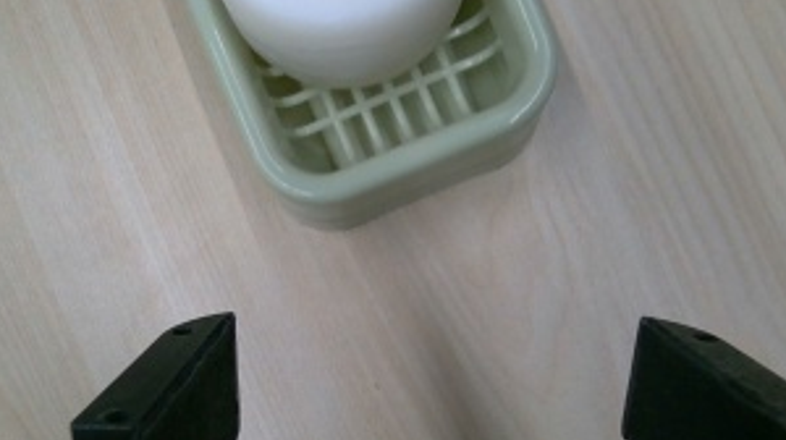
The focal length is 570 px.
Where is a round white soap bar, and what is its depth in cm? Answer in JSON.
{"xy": [341, 37], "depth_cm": 13.2}
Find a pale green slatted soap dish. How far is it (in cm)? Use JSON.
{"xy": [368, 129], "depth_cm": 16.6}
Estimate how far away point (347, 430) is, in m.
0.180
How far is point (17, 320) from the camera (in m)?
0.186
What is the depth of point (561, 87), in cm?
17.8
